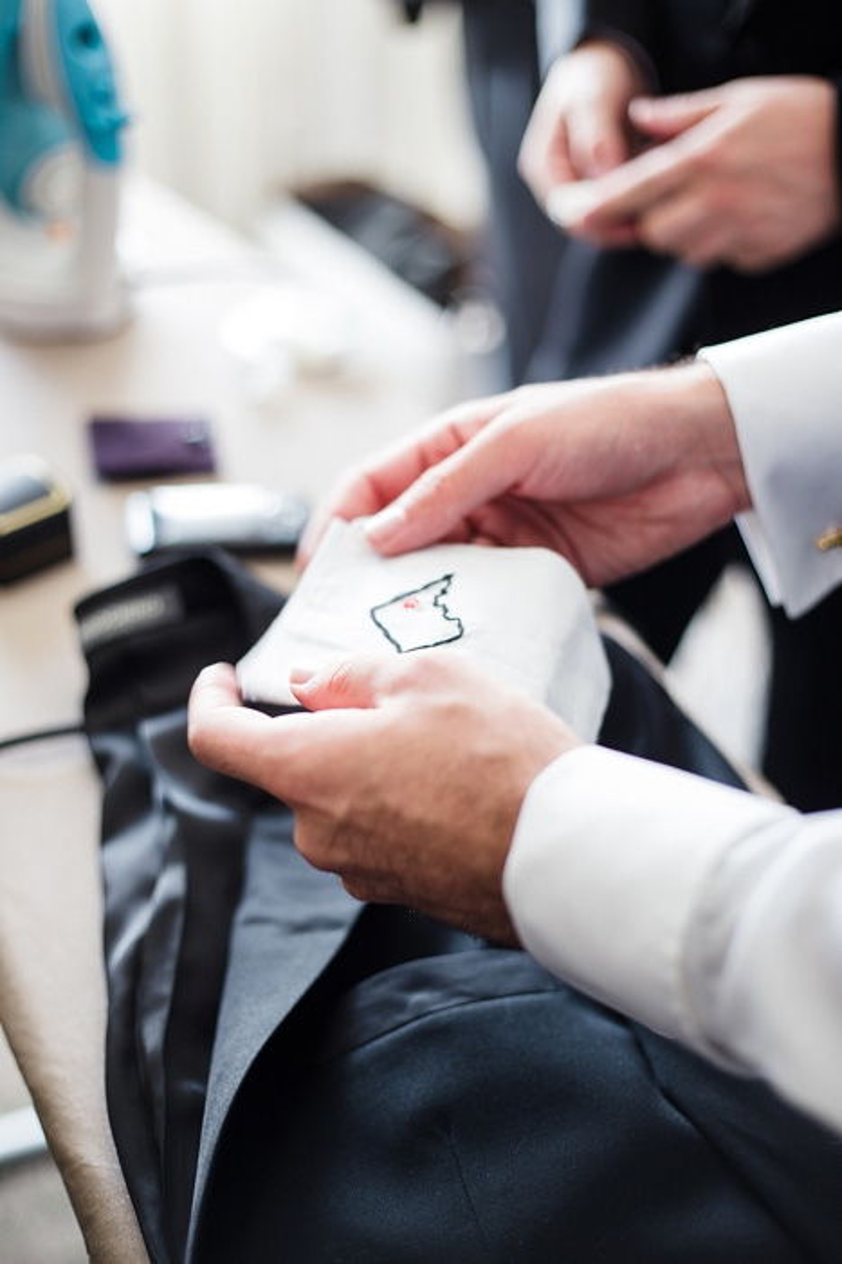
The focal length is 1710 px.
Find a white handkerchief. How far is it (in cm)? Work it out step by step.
Pixel: (444, 619)
Endpoints: (285, 608), (599, 637)
Apparent size = sqrt((599 - 285)^2 + (637 - 608)^2) = 315 px
Actual size: about 13.6 cm
Distance = focal length * actual size / apparent size = 1710 * 13.6 / 315 = 73.8 cm
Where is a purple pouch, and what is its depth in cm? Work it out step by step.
Pixel: (150, 446)
Endpoints: (91, 446), (211, 448)
Apparent size = sqrt((211 - 91)^2 + (448 - 446)^2) = 120 px
Actual size: about 6.8 cm
Distance = focal length * actual size / apparent size = 1710 * 6.8 / 120 = 96.9 cm
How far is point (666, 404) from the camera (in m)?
0.806
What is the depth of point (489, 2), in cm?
126.9
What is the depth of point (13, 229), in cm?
104.6
